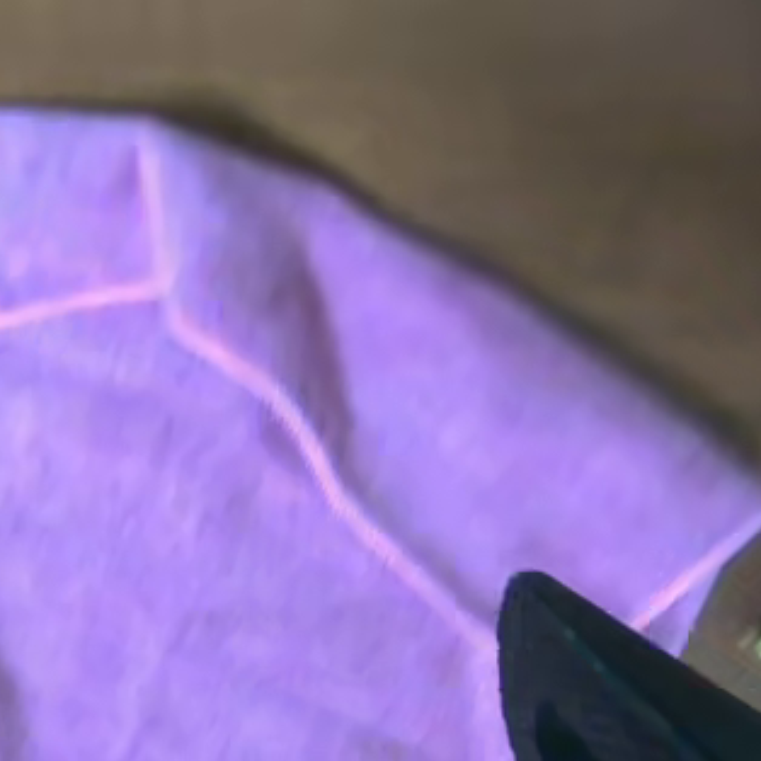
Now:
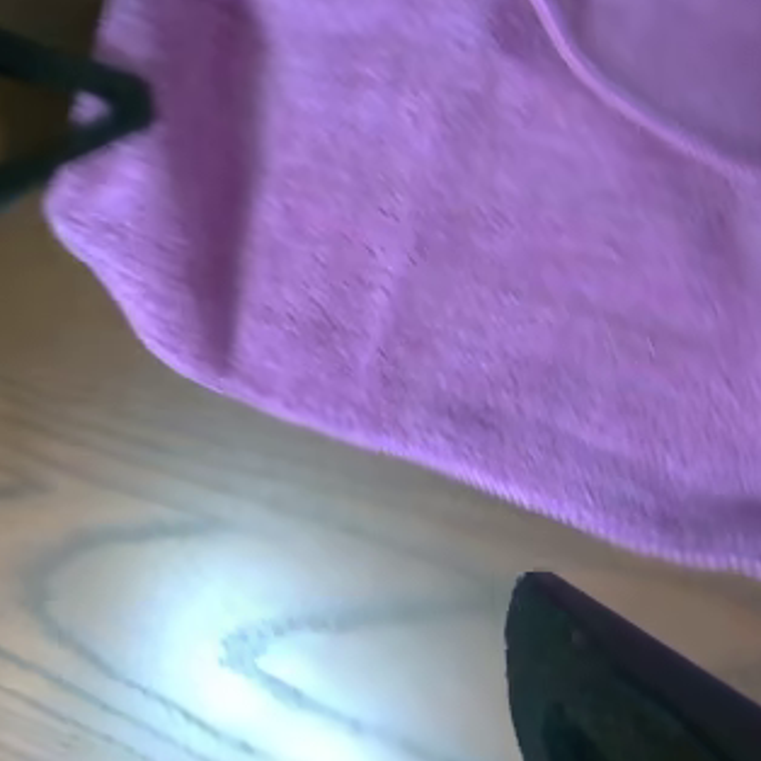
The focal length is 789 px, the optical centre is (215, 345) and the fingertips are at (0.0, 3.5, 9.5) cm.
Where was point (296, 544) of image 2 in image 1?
out of view
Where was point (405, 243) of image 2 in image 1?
[163, 632]
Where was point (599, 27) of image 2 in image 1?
[362, 452]
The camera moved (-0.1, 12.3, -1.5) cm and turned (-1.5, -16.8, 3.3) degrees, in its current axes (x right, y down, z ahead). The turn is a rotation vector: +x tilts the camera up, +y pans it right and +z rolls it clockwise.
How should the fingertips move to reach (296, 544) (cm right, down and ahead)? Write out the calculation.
Same point in image 1: out of view, so can't triangulate
Depth by eye: about 28.4 cm
Right of the camera = (x - centre x) * depth / focal length = (296 - 215) * 28.4 / 789 = 2.9 cm
Down from the camera = (y - centre y) * depth / focal length = (544 - 345) * 28.4 / 789 = 7.2 cm
From the fingertips = (right, down, depth) - fingertips = (2.9, 7.2, 28.4) - (0.0, 3.5, 9.5) = (2.9, 3.7, 18.9) cm
Would closing now pinch that exact spot? no
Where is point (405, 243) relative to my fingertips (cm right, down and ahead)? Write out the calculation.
Same point in image 1: (163, 632)
Lens distortion: small
With the camera's turn undone = (163, 632) rotated by (1.5, 16.8, -3.3) degrees = (413, 612)
Parallax in y = 612 - 243 = 369 px
Pixels from centre = 612 - 345 = 267 px
Depth = (focal length * move down - pixels from centre * move ahead) / parallax = (789 * 12.3 - 267 * (-1.5)) / 369 = (9704.7 - (-400.5)) / 369 = 10105.2 / 369 = 27.4 cm
Right of the camera = (x - centre x) * depth / focal length = (405 - 215) * 27.4 / 789 = 6.6 cm
Down from the camera = (y - centre y) * depth / focal length = (243 - 345) * 27.4 / 789 = -3.5 cm
From the fingertips = (right, down, depth) - fingertips = (6.6, -3.5, 27.4) - (0.0, 3.5, 9.5) = (6.6, -7.0, 17.9) cm
Would closing now pinch that exact spot? no
